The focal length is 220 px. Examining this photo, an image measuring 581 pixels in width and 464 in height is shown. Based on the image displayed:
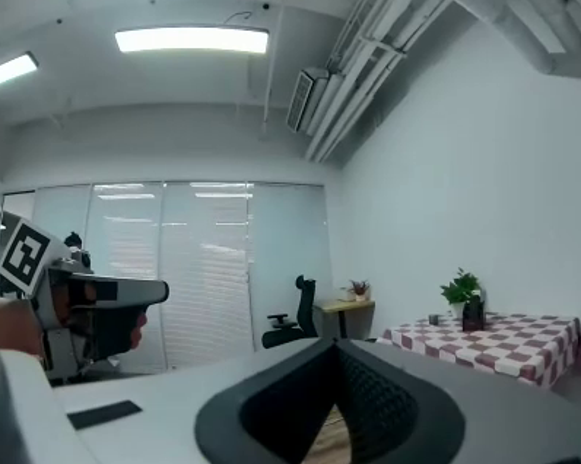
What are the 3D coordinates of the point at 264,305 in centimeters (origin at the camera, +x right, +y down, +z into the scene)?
(-32.8, 90.0, 266.8)

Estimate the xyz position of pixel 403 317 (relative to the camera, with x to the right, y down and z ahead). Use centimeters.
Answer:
(101.6, 79.8, 177.4)

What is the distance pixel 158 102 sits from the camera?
2787 mm

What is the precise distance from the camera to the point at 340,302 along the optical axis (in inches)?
96.98

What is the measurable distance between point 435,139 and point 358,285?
5.602 feet

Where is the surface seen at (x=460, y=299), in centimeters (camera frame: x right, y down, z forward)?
(96.5, 40.2, 100.7)

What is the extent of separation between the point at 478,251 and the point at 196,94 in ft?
11.690

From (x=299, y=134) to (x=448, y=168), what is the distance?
2.369 metres

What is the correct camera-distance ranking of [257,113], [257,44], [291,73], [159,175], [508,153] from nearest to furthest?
[508,153]
[257,44]
[291,73]
[159,175]
[257,113]

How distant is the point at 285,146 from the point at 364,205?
4.784 feet

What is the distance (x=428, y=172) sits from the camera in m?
1.464

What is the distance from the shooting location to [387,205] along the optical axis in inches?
79.41

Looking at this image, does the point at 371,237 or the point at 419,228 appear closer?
the point at 419,228

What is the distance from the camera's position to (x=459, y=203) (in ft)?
3.905

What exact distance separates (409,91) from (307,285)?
2180 millimetres

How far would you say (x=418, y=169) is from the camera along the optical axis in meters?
1.574

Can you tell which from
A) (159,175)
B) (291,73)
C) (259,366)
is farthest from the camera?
(159,175)

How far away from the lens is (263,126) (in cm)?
276.0

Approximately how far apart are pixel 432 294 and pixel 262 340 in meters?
1.835

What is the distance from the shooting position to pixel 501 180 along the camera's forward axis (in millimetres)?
874

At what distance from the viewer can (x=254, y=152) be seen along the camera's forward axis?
3.013 meters

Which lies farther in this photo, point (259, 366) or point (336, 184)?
point (336, 184)

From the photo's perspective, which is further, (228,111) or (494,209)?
(228,111)
